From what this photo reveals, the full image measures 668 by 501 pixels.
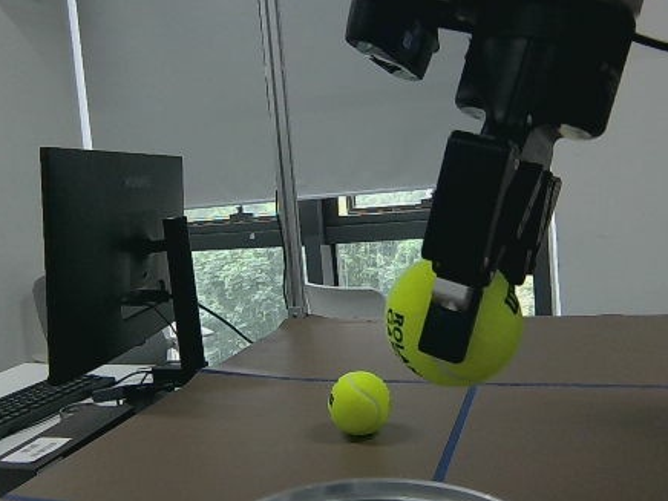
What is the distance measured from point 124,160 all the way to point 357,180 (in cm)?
147.9

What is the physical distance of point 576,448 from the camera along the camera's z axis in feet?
2.297

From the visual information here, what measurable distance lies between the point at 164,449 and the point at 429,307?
0.516 meters

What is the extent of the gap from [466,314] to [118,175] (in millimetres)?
878

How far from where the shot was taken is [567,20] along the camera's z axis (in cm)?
32.5

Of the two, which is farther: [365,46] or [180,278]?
[180,278]

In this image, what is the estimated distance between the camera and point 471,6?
0.352 metres

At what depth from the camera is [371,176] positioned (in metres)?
2.525

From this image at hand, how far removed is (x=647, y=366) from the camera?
37.04 inches

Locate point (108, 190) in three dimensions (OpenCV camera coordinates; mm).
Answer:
(-342, -90, 1061)

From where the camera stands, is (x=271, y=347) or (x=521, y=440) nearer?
(x=521, y=440)

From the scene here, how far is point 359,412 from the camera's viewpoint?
29.43 inches

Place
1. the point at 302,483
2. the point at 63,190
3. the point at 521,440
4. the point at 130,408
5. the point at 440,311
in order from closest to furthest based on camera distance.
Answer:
the point at 440,311, the point at 302,483, the point at 521,440, the point at 63,190, the point at 130,408

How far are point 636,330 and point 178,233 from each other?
73.7 cm

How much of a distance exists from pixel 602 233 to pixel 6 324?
6.346 ft

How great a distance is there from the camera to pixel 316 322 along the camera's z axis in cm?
133.5

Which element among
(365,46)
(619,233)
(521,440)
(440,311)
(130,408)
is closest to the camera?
(440,311)

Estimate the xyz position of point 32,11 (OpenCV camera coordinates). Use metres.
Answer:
(-1.070, -0.851, 2.466)

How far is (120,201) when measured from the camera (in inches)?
43.33

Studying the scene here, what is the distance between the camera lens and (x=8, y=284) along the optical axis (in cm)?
226.7

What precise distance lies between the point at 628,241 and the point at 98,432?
6.105 feet

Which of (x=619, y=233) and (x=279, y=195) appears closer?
(x=279, y=195)

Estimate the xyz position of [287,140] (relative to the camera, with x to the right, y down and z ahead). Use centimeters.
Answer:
(-8.9, -21.1, 135.0)
